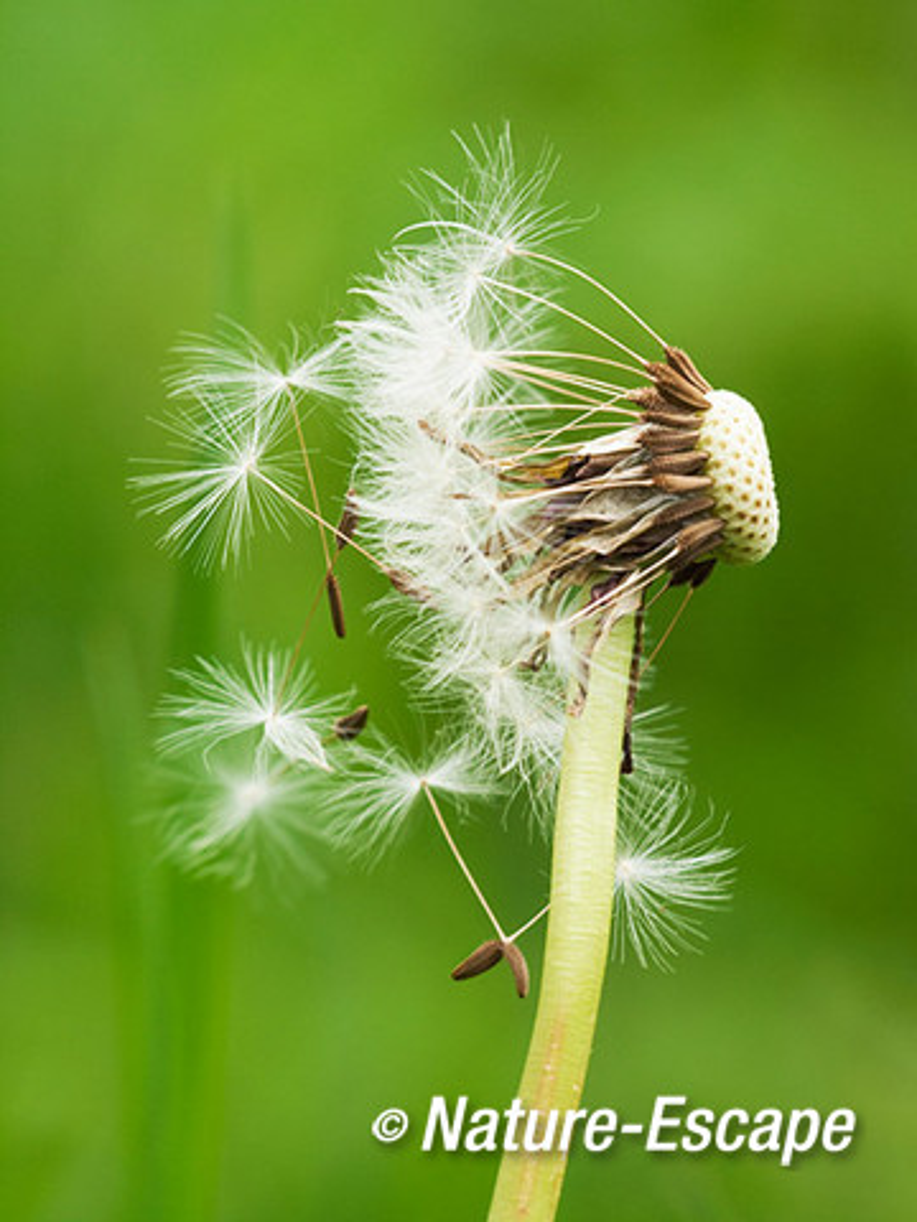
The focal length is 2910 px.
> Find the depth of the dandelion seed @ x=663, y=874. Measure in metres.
around 0.167 m
